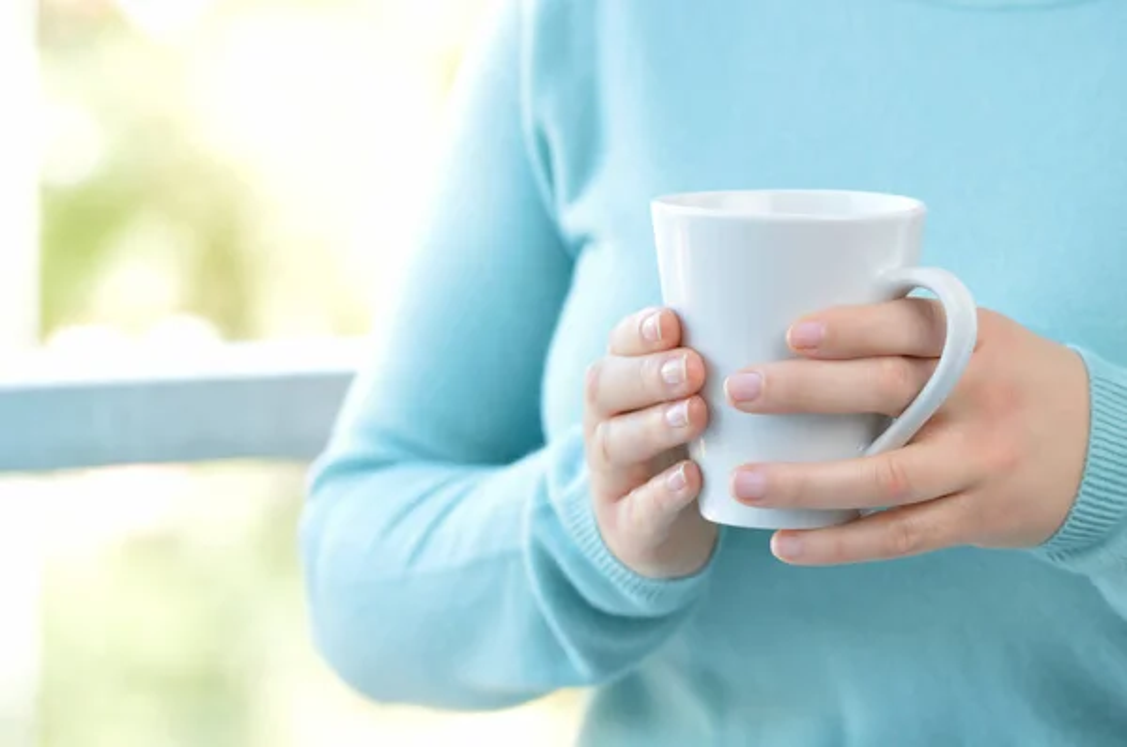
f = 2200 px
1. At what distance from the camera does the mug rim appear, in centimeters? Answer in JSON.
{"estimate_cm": 67.8}
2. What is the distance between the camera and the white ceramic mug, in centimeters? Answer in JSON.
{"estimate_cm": 68.5}
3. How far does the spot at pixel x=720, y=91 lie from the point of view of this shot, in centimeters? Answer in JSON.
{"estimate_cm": 89.7}
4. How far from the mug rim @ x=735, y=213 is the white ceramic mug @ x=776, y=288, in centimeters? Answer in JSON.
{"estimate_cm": 2.8}
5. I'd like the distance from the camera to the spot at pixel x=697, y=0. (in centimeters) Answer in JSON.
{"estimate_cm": 90.5}
